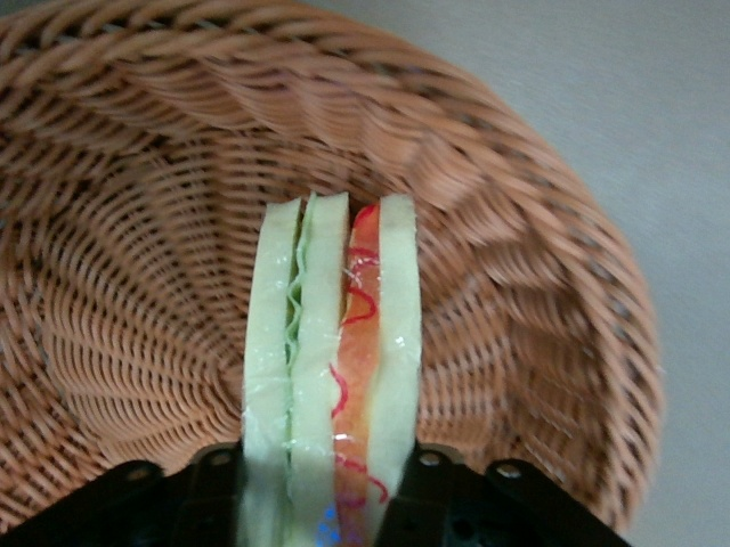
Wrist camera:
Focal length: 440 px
Need depth of the sandwich at (331, 376) from the camera. Roughly is fine. Tell me briefly.
Answer:
Around 11cm.
Is pixel (276, 335) less than 20cm out from the lens? Reply YES or NO.
Answer:
YES
Estimate the true distance between the sandwich at (331, 376) and pixel (67, 452). Roughly is fine. Answer in a sentence.
Answer:
I'd say 19cm.
What's the range from the camera to pixel (162, 318)? Roughly is fine. Answer in a sentence.
Answer:
It's about 19cm away.
Estimate the distance from the camera to pixel (698, 427). Roughly is fine. Tell me briefly.
Answer:
21cm or so.
